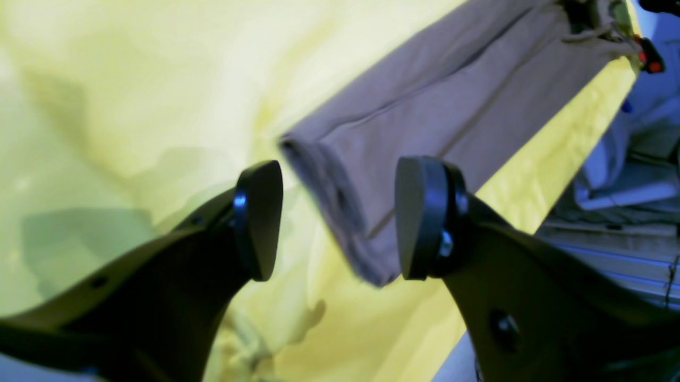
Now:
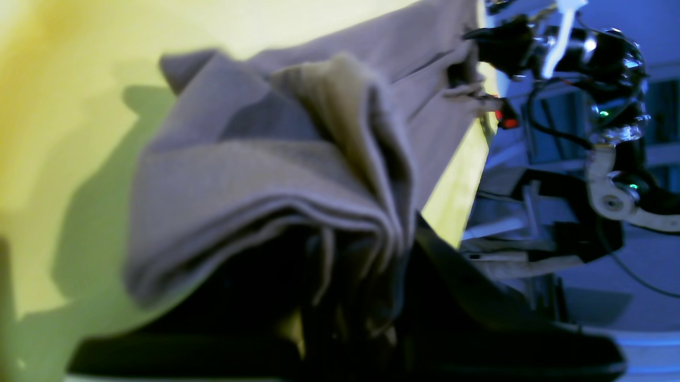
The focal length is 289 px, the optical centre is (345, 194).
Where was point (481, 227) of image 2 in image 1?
[624, 194]
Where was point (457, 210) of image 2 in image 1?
[571, 149]
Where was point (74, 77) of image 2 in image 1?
[342, 50]
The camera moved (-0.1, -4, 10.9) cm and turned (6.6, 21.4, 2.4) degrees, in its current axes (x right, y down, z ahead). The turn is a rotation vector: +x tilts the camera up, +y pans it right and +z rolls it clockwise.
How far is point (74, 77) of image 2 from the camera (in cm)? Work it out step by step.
Match in image 1: (342, 50)
Lens distortion: small
With the camera's turn undone = (342, 50) rotated by (-6.6, -21.4, -2.4) degrees = (226, 83)
Parallax in x = 226 - 74 = 152 px
Pixels from centre = 226 - 345 = -119 px
Depth = (focal length · move right - pixels from centre · move ahead) / parallax = (289 · (-0.1) - (-119) · 10.9) / 152 = (-28.9 - (-1297.1)) / 152 = 1268.2 / 152 = 8.3 cm
